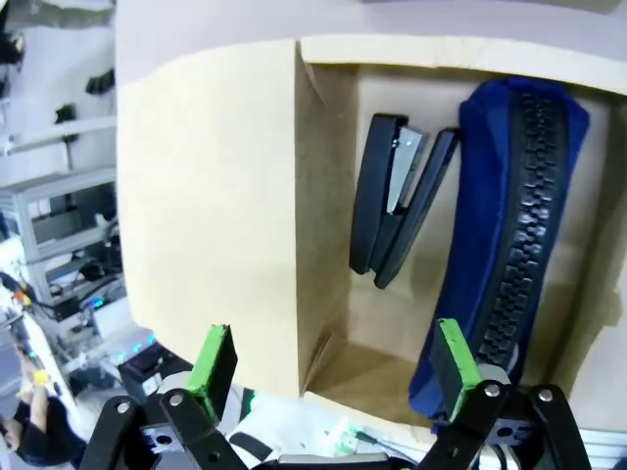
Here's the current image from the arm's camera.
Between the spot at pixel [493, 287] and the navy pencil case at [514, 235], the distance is 2.5 cm.
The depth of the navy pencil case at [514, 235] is 13.7 cm.
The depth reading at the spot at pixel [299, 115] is 18.6 cm.
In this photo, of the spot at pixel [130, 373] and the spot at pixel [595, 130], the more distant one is the spot at pixel [130, 373].
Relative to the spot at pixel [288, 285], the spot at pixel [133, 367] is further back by 145.3 cm.
